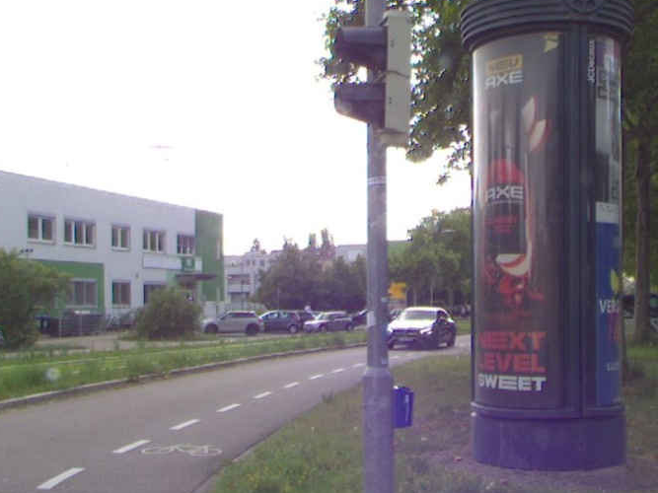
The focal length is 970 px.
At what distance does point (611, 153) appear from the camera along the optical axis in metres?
9.30

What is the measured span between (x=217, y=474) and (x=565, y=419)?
3.36 metres

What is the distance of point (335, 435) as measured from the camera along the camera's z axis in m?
10.8

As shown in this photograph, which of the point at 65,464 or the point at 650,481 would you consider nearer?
the point at 650,481

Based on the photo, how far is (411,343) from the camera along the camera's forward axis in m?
33.2

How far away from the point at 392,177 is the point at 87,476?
16.9ft

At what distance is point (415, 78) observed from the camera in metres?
4.68

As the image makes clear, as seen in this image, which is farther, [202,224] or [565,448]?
[202,224]

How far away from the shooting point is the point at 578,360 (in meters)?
8.96

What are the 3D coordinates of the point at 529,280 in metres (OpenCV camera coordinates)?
(1.89, 0.31, 9.11)

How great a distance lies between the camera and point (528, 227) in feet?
29.9

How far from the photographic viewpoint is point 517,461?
29.6 feet

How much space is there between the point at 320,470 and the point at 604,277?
10.7 ft

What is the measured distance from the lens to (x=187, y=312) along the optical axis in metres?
53.1

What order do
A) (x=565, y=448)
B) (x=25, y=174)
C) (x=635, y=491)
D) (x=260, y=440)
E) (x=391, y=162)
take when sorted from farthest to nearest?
(x=25, y=174), (x=260, y=440), (x=565, y=448), (x=635, y=491), (x=391, y=162)

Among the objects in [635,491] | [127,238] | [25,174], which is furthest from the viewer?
[127,238]

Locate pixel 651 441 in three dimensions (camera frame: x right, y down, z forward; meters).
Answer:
(3.73, 2.16, 10.99)

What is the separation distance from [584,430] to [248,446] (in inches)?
159

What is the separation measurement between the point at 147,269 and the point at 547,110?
64.1 meters

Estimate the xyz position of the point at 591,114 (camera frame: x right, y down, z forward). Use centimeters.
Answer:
(248, -118, 916)

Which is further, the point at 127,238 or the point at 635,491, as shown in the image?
the point at 127,238

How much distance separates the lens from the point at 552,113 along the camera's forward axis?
912cm

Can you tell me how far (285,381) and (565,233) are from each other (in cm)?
1124
